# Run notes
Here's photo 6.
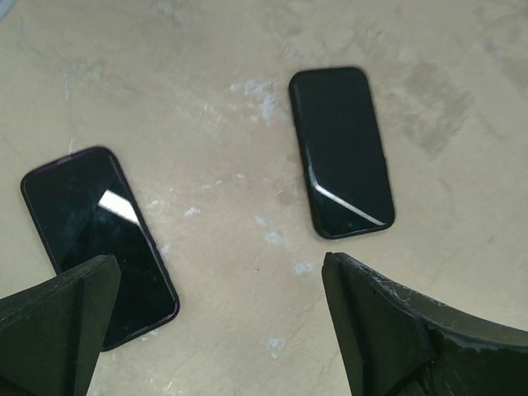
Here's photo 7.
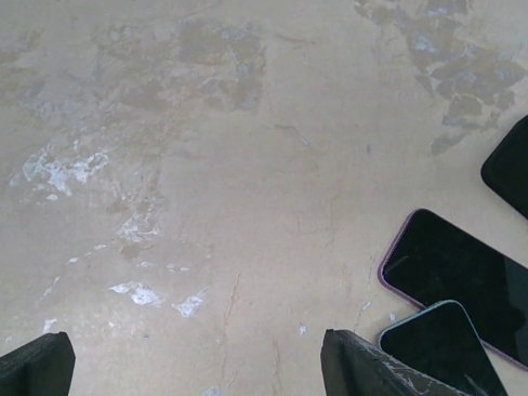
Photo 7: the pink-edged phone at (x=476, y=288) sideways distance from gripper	20 cm to the right
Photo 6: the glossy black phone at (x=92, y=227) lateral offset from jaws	11 cm to the left
